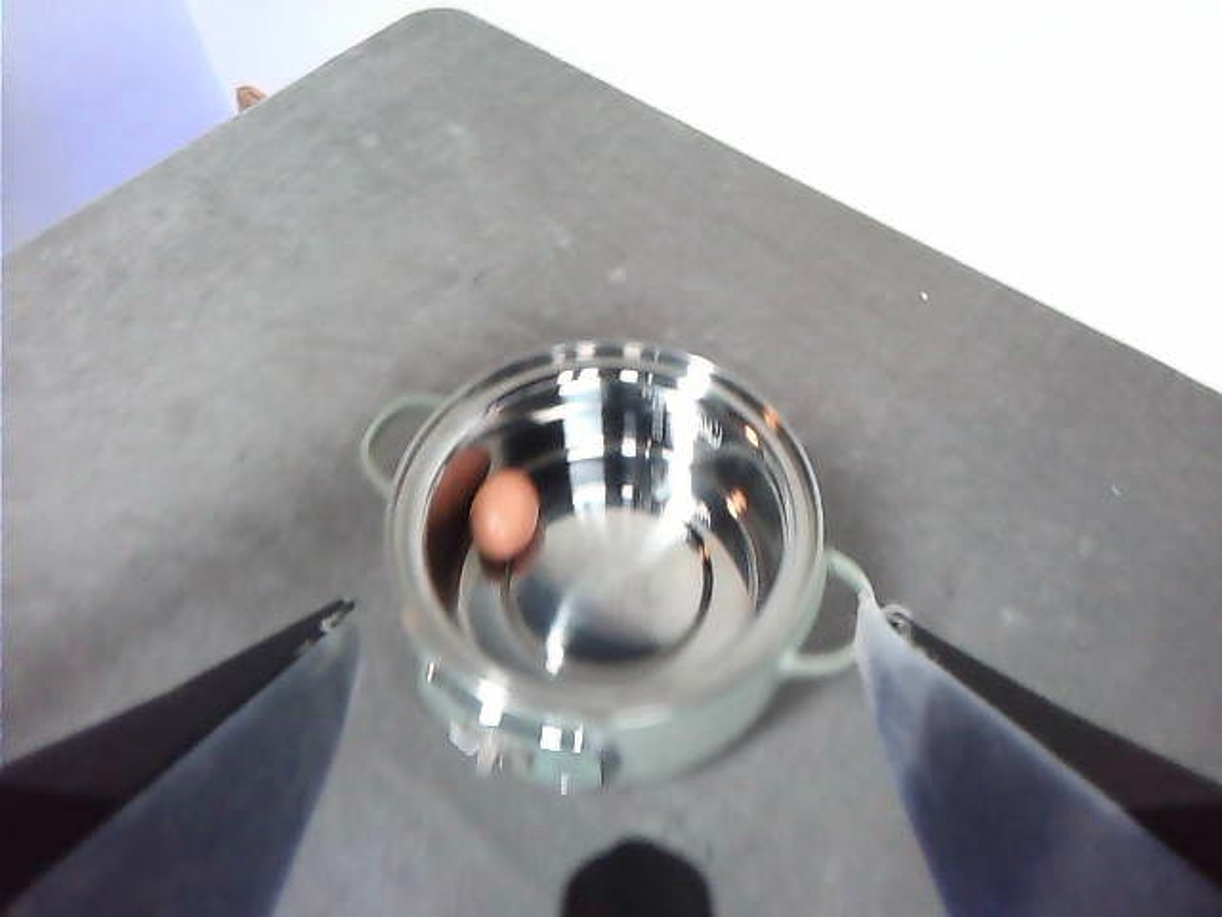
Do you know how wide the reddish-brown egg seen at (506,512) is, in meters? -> 0.041 m
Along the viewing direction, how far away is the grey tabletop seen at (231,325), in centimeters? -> 70.2 cm.
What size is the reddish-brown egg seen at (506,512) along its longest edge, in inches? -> around 2.4 in
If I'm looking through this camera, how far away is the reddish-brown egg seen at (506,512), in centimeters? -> Around 51.4 cm.
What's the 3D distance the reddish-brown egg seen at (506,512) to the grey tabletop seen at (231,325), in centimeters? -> They're about 34.2 cm apart.
